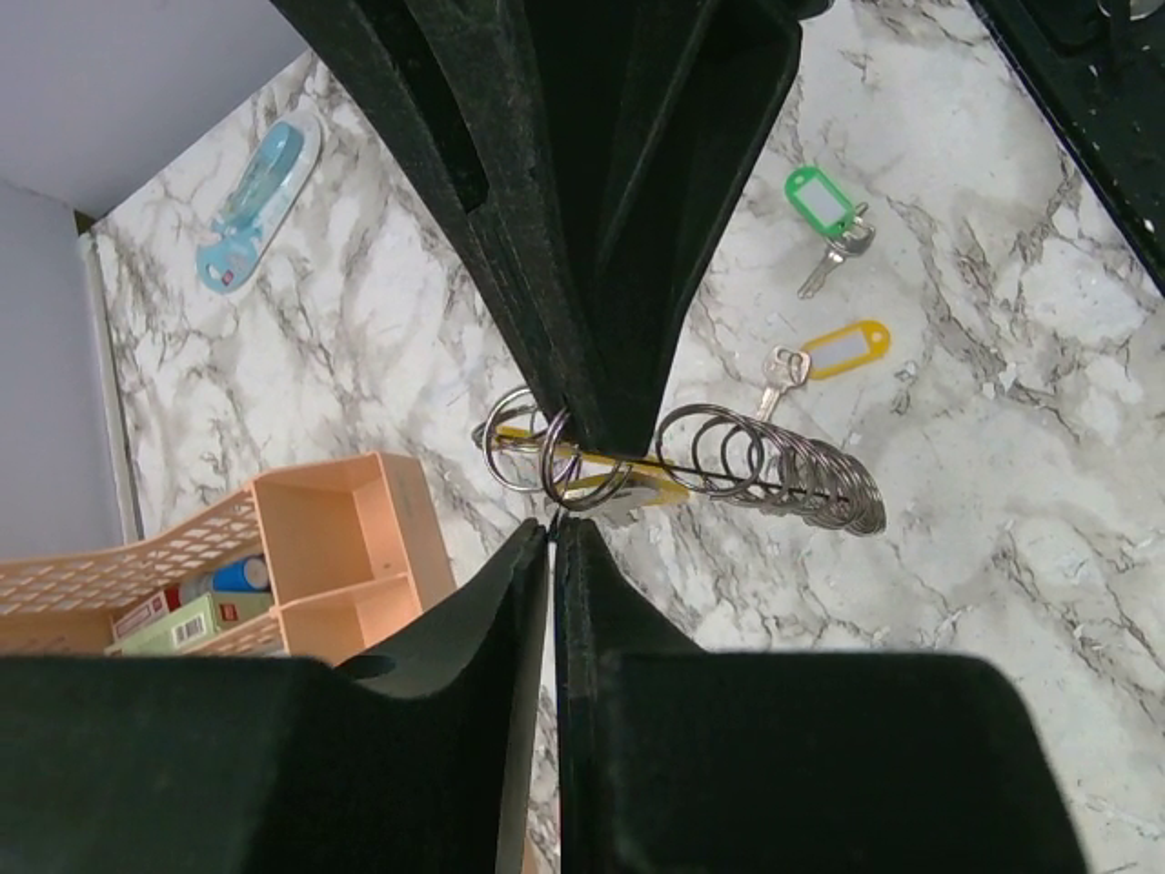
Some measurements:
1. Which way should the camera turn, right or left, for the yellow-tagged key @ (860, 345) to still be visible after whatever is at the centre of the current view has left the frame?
right
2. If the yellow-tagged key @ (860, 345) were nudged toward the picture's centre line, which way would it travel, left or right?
left
